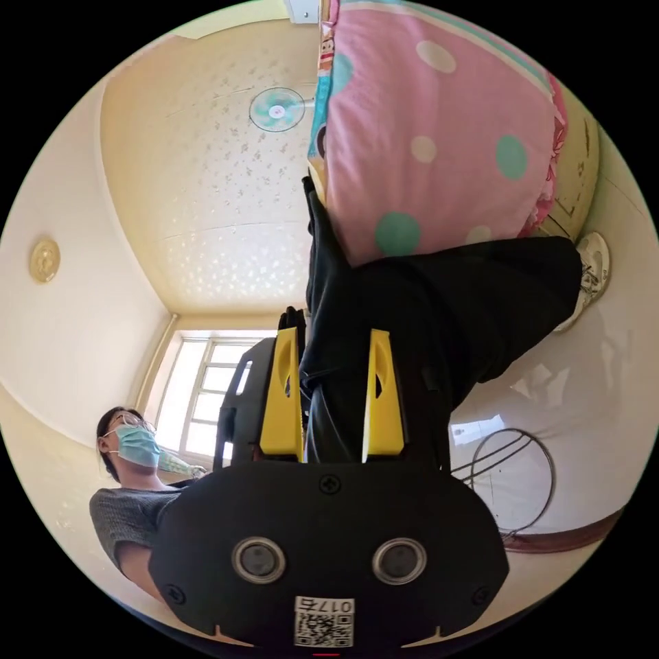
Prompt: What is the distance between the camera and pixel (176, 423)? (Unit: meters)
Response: roughly 1.962 m

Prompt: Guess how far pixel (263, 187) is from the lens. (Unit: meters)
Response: roughly 1.348 m

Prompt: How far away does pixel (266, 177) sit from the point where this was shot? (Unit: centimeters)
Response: roughly 127.2 cm

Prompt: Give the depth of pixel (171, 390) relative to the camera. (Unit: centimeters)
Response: roughly 222.8 cm

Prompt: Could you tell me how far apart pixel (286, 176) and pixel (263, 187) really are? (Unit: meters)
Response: roughly 0.237 m

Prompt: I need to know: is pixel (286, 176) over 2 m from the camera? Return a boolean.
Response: false

